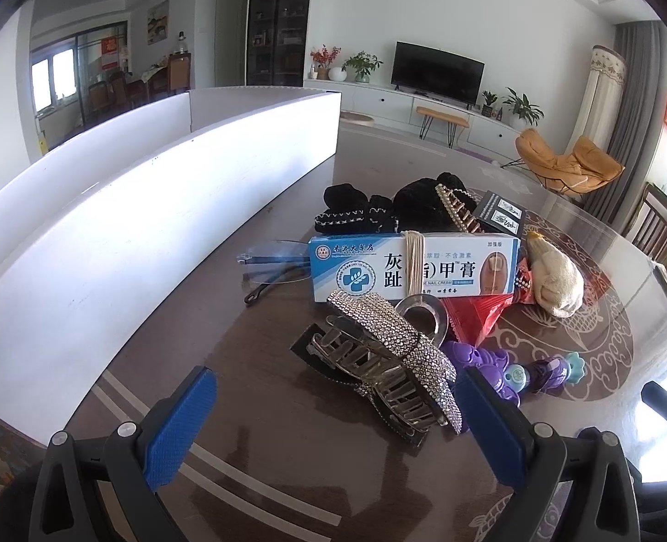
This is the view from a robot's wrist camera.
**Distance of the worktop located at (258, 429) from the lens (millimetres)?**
130

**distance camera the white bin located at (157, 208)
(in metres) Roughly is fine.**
0.15

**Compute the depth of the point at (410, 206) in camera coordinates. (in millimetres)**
228

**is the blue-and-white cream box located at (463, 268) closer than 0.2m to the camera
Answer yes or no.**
yes

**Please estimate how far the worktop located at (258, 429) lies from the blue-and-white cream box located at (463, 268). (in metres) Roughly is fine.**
0.16

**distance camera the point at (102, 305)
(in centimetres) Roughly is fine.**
13

